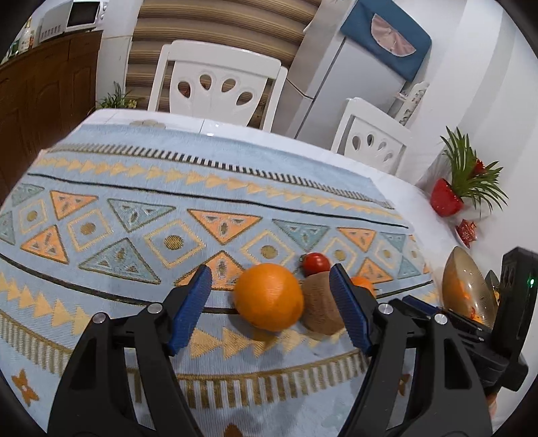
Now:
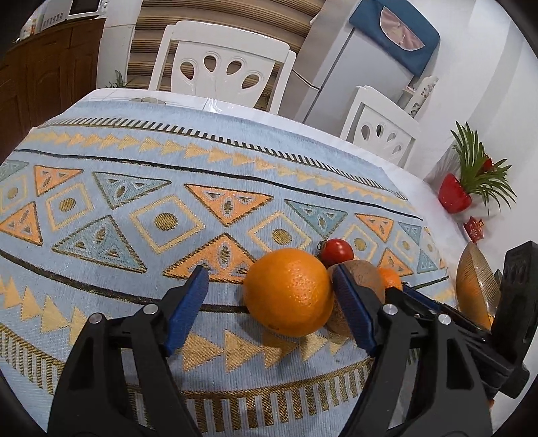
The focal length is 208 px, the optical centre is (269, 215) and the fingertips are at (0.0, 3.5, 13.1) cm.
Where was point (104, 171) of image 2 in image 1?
[117, 198]
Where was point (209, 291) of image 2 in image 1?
[210, 297]
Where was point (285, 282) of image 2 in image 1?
[264, 291]
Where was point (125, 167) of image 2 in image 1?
[135, 194]
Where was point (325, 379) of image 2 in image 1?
[305, 368]
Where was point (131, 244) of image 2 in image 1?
[147, 262]
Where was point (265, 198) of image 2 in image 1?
[255, 219]
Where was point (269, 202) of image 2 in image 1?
[259, 222]
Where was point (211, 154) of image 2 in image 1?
[209, 180]
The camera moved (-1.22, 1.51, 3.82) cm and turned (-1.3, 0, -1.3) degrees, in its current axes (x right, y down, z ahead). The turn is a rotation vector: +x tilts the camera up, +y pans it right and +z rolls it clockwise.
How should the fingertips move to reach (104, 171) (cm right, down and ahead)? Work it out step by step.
In image 1: (117, 198)
Lens distortion: too large to triangulate
Estimated depth ≈ 15.1 cm
Right of the camera ≈ -15.9 cm
Down from the camera ≈ -4.2 cm
Offset = (right, down, depth) - fingertips = (-15.9, -4.2, 15.1) - (0.0, 3.5, 13.1) = (-15.9, -7.7, 2.0) cm
Would closing now pinch that exact spot? no
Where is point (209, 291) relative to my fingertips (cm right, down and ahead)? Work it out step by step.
In image 1: (210, 297)
Lens distortion: small
With the camera's turn undone = (210, 297) rotated by (1.3, 0, 1.3) degrees = (209, 290)
Disparity in y = 290 - 291 = -1 px, too small to triangulate
Estimated depth ≈ 13.2 cm
Right of the camera ≈ -4.1 cm
Down from the camera ≈ 5.2 cm
Offset = (right, down, depth) - fingertips = (-4.1, 5.2, 13.2) - (0.0, 3.5, 13.1) = (-4.1, 1.7, 0.1) cm
Would closing now pinch that exact spot? maybe
